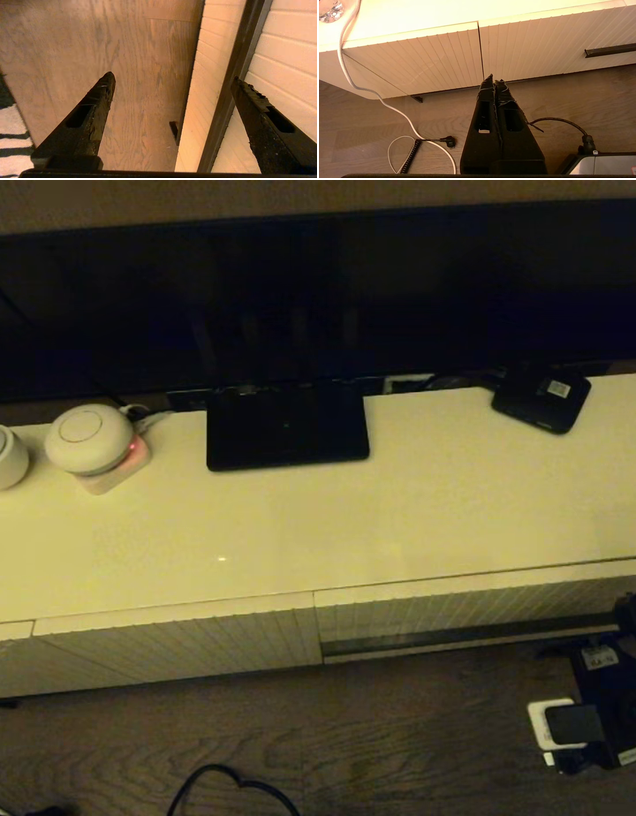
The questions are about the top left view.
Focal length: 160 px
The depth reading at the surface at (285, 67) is 15 centimetres.
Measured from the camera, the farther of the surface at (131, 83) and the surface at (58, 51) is the surface at (131, 83).
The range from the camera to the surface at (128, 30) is 41 centimetres.
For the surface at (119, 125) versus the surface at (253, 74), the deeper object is the surface at (119, 125).
